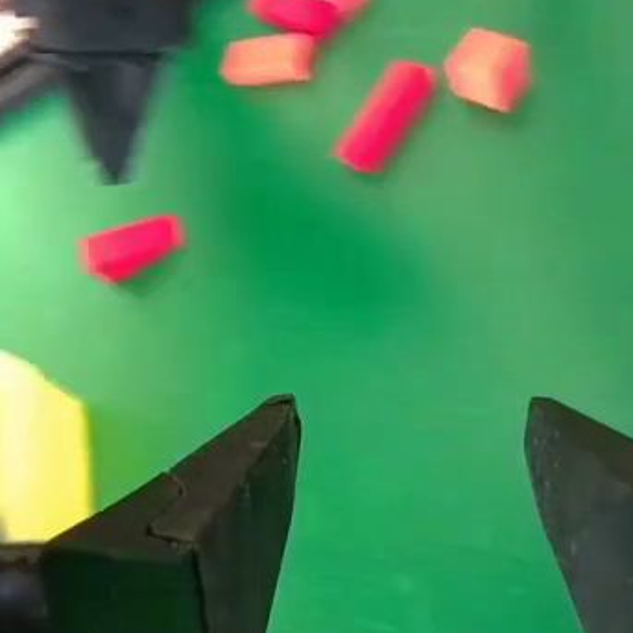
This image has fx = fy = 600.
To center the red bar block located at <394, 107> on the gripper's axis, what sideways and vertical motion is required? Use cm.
Right 1.0 cm; up 5.1 cm.

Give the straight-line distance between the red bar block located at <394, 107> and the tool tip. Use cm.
Approximately 31.0 cm.

